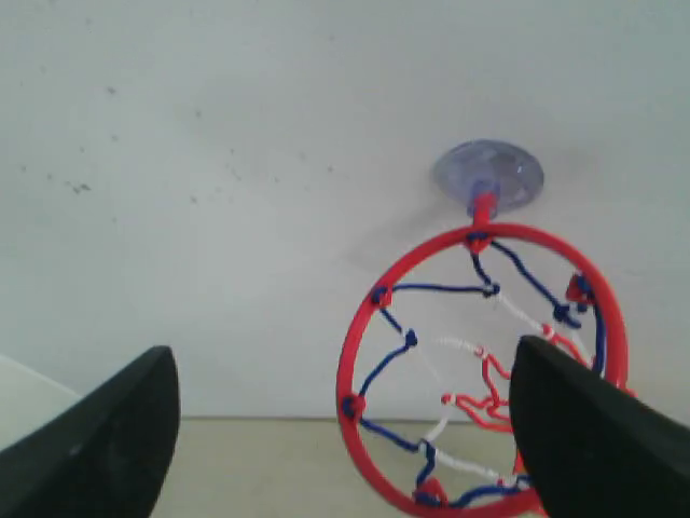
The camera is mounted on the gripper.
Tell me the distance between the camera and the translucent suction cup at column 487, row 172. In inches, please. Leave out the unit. 8.2
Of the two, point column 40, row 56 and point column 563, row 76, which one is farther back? point column 40, row 56
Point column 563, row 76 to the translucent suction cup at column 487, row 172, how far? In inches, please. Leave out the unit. 1.8
